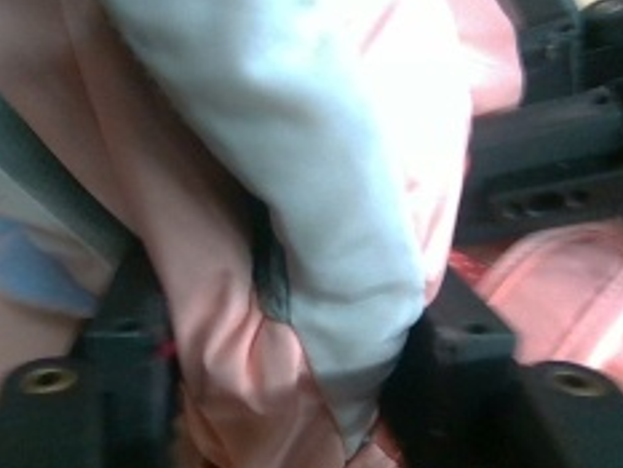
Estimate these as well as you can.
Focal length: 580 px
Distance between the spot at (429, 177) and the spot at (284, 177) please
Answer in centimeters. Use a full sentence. The distance from the spot at (429, 177) to the spot at (284, 177) is 2.5 cm.
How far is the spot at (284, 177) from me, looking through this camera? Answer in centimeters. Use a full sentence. The z-distance from the camera to the spot at (284, 177) is 7.3 cm.
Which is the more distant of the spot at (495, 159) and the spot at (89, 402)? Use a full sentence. Of the spot at (495, 159) and the spot at (89, 402), the one sitting further away is the spot at (495, 159).
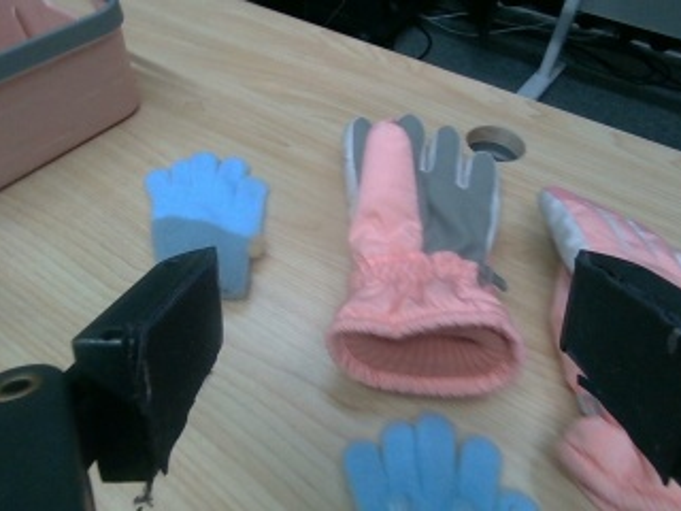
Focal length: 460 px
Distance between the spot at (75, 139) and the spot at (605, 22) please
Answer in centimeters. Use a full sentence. The distance from the spot at (75, 139) to the spot at (605, 22) is 199.2 cm.
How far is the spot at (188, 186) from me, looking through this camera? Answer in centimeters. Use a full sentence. The z-distance from the camera to the spot at (188, 186) is 33.4 cm.
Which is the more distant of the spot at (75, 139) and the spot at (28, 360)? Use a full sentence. Of the spot at (75, 139) and the spot at (28, 360), the one sitting further away is the spot at (75, 139).
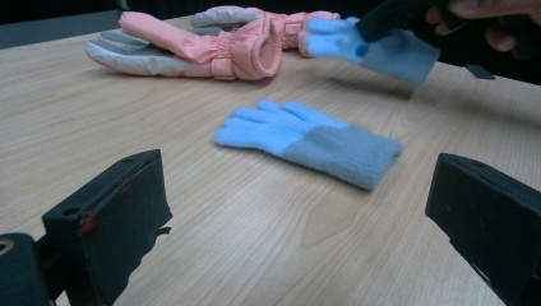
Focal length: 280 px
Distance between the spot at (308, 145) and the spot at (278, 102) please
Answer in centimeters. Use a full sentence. The distance from the spot at (308, 145) to the spot at (278, 102) is 9.4 cm.
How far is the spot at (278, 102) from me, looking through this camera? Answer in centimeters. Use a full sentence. The z-distance from the camera to the spot at (278, 102) is 27.4 cm.
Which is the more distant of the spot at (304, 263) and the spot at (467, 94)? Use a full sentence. Of the spot at (304, 263) and the spot at (467, 94), the one sitting further away is the spot at (467, 94).
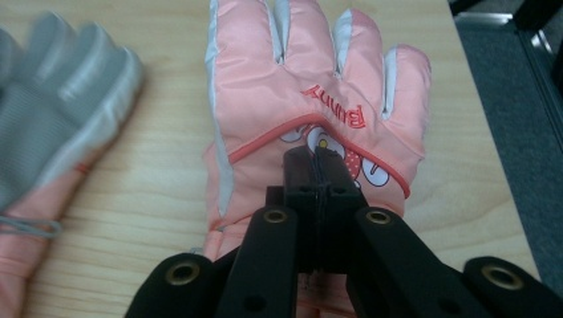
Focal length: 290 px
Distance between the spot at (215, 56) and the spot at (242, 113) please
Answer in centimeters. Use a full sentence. The distance from the spot at (215, 56) to the spot at (242, 113) is 3.3 cm.
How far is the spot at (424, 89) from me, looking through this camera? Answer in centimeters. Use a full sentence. The z-distance from the camera to the spot at (424, 89) is 14.2 cm.
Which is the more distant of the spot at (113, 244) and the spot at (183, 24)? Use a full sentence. Of the spot at (113, 244) and the spot at (183, 24), the one sitting further away is the spot at (183, 24).
